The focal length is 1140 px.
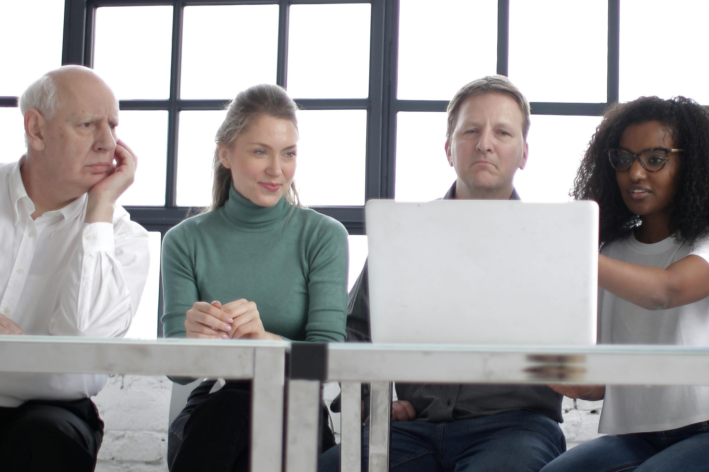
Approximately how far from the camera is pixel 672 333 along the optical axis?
83.3 inches

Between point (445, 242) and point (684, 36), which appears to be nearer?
point (445, 242)

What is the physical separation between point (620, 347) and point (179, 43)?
228cm

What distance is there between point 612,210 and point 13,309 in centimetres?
124

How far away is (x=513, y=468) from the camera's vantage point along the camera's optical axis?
209 cm

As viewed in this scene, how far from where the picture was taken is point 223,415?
6.68ft

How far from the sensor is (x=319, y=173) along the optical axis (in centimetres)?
322

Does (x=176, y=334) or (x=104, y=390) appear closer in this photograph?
(x=176, y=334)

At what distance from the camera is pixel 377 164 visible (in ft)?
10.4

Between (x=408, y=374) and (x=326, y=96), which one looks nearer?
(x=408, y=374)

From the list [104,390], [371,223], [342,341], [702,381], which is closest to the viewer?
[702,381]

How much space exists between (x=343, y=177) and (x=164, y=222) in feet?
1.70

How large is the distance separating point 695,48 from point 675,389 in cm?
143

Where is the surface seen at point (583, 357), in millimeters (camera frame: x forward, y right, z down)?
(1294, 265, 141)

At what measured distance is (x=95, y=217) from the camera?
7.55 ft

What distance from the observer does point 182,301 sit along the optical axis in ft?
7.55

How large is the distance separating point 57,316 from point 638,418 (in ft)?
3.71

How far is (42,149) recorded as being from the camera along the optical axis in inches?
95.7

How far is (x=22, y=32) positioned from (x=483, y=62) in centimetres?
133

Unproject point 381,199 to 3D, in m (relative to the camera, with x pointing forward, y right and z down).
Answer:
(1.80, 0.04, -0.06)

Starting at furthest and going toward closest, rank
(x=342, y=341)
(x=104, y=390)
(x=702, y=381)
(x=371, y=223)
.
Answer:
1. (x=104, y=390)
2. (x=342, y=341)
3. (x=371, y=223)
4. (x=702, y=381)

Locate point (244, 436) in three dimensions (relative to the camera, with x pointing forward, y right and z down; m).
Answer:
(2.05, -0.19, 0.36)

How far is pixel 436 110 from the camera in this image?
127 inches
